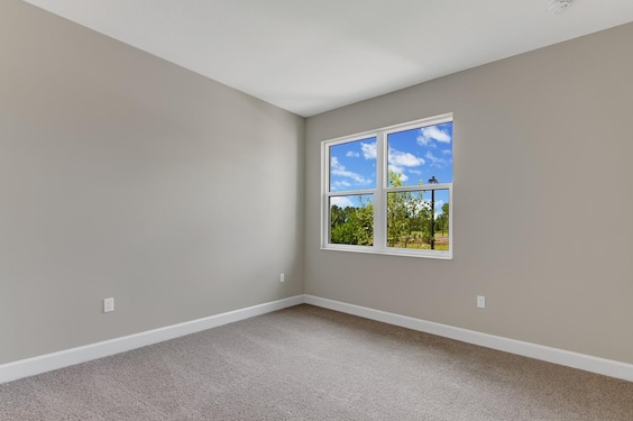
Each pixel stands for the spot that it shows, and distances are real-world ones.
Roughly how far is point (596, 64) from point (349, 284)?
3157 mm

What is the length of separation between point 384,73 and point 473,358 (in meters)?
2.81

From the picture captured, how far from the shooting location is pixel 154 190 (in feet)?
10.00

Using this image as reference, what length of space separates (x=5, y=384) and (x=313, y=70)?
349 cm

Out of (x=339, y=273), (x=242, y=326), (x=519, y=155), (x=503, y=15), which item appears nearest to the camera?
(x=503, y=15)

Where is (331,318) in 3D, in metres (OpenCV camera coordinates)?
(0.19, 1.31, 3.75)

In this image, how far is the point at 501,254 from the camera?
9.23ft

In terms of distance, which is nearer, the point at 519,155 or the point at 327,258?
the point at 519,155

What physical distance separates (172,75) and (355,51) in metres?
1.80

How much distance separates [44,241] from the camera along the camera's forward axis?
95.7 inches

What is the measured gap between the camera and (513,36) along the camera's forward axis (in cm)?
254

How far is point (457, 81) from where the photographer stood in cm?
316

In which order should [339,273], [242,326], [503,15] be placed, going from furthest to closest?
[339,273]
[242,326]
[503,15]

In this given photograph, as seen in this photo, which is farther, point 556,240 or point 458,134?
point 458,134

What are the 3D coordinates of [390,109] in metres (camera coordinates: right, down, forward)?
(0.87, -1.18, 3.71)

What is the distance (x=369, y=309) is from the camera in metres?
3.75

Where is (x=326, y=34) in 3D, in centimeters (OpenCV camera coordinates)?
(8, -143, 261)

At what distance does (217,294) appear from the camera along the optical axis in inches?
137

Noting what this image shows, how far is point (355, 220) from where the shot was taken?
13.6 ft

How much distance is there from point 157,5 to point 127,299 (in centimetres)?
237

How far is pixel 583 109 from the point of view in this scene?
246 cm

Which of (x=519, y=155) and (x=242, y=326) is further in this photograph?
(x=242, y=326)

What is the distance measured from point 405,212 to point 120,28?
3.18m
